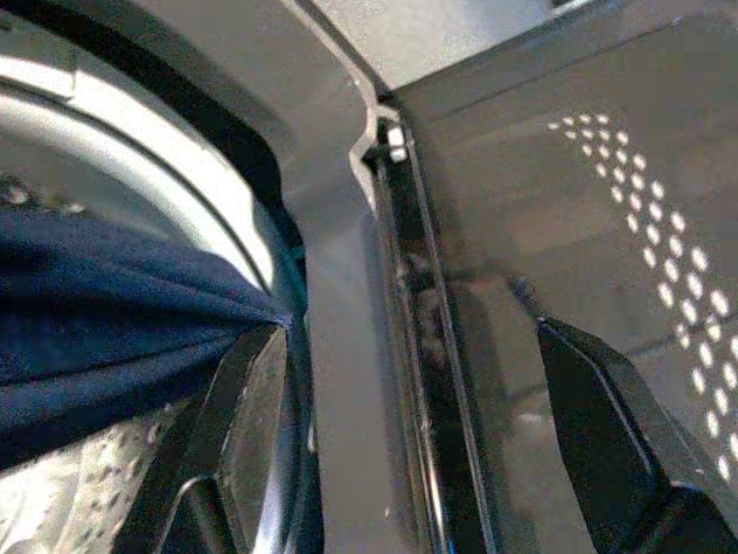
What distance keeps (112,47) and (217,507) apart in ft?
0.970

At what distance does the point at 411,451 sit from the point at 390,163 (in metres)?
0.202

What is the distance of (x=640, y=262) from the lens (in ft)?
0.859

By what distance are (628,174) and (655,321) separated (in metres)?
0.091

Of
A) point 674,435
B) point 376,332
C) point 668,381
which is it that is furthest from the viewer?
point 376,332

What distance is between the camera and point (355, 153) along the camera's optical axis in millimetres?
349

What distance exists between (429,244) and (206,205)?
0.587 ft

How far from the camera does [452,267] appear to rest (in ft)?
1.025

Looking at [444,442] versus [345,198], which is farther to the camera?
[345,198]

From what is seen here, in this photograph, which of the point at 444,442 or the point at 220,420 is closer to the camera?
the point at 220,420

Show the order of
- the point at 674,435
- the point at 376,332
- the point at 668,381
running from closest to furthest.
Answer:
1. the point at 674,435
2. the point at 668,381
3. the point at 376,332

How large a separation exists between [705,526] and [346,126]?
0.317m

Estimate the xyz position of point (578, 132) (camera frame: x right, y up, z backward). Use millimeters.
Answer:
(135, 93, -302)

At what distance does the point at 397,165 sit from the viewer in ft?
1.142

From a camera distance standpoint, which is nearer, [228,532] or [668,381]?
[228,532]

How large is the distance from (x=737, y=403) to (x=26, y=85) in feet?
1.311

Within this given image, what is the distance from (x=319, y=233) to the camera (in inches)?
13.94

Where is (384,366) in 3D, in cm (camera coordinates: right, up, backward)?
(0.9, -5.3, -28.1)

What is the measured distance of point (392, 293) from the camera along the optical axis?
0.301 meters

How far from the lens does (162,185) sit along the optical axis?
34.7cm

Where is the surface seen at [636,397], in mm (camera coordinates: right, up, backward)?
(43, -19, -76)

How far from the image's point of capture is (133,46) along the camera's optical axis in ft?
0.902

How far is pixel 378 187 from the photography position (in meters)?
0.343
